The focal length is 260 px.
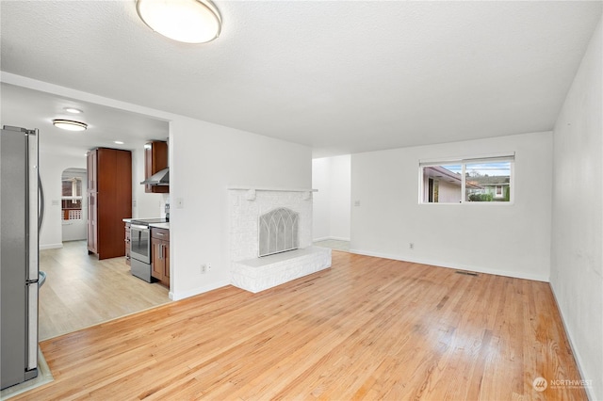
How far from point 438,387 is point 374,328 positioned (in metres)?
0.82

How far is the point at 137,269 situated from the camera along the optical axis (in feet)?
14.1

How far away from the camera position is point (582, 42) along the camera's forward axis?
176 cm

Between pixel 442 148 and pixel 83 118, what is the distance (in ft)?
19.4

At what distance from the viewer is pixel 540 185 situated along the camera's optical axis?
4.12 m

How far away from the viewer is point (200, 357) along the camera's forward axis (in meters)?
2.12

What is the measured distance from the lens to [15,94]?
2795 millimetres

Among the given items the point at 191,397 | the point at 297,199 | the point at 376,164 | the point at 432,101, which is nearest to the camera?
the point at 191,397

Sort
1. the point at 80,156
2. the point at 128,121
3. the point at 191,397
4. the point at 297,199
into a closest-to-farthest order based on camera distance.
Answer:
the point at 191,397 < the point at 128,121 < the point at 297,199 < the point at 80,156

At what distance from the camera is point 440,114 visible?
129 inches

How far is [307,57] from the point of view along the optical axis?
1.95m

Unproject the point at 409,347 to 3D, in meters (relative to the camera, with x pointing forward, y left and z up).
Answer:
(2.28, -0.94, -1.28)

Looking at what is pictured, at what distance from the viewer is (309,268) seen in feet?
14.5

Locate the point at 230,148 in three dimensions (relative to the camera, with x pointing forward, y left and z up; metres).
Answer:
(3.98, 1.08, 0.80)

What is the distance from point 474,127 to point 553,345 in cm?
287

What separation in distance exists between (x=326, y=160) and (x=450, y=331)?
6.48 meters

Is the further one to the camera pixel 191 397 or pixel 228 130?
pixel 228 130

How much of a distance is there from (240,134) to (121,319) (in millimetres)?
2846

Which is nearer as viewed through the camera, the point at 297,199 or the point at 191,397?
the point at 191,397

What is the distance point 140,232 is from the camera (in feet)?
13.9

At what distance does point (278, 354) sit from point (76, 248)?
7262 mm

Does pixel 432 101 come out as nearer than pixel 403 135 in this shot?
Yes

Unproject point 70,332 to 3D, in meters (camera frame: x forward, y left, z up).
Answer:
(2.51, 2.22, -1.27)
